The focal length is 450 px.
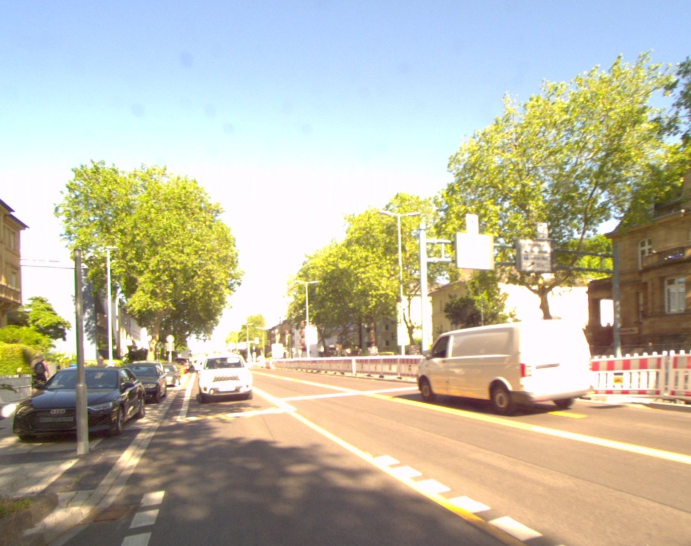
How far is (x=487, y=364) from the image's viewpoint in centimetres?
951

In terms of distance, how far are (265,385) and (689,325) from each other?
2511 centimetres

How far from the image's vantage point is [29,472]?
23.3 ft

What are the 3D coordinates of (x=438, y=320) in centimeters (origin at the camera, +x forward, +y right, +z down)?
(6363, 1342, 680)

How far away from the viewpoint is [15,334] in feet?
93.3

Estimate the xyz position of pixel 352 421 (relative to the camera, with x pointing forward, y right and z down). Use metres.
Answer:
(10.34, 0.18, 3.52)

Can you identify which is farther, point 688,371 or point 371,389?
point 371,389

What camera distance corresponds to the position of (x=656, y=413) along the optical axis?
8.42 metres

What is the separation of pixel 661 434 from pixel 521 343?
282cm

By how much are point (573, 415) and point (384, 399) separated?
6.39 m

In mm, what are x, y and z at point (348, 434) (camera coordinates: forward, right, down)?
(8710, 88, 3233)

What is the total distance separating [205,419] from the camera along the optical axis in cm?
1211

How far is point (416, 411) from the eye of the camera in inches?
438

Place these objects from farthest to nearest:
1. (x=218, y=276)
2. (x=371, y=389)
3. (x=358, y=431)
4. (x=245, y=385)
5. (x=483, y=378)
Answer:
(x=218, y=276) > (x=371, y=389) > (x=245, y=385) > (x=483, y=378) > (x=358, y=431)

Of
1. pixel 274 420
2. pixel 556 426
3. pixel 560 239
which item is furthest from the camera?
pixel 560 239

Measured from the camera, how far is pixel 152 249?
42.6 m

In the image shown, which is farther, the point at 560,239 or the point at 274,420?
the point at 560,239

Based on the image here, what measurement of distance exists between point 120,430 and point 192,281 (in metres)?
37.4

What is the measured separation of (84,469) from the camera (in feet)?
23.4

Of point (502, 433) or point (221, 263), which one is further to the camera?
point (221, 263)

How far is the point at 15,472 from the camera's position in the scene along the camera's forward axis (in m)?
7.05

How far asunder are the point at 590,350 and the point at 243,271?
4157cm

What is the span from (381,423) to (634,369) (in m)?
5.75
